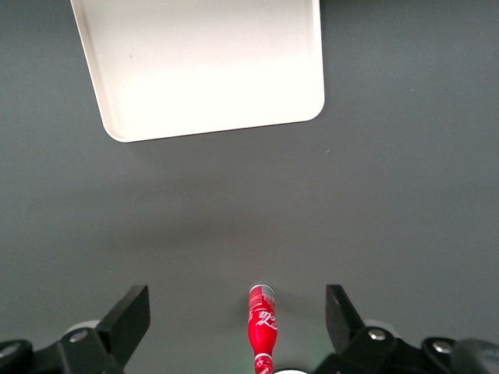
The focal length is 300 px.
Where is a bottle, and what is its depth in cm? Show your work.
Position in the image: (262, 326)
Edges: (248, 329), (276, 329)
Size in the image = 276 - 248 = 28 px
Actual size: about 4.9 cm
Distance from the camera = focal length * actual size / size in the image = 300 * 4.9 / 28 = 52.5 cm
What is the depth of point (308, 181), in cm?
55.6
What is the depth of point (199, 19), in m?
0.474
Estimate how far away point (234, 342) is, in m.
0.665
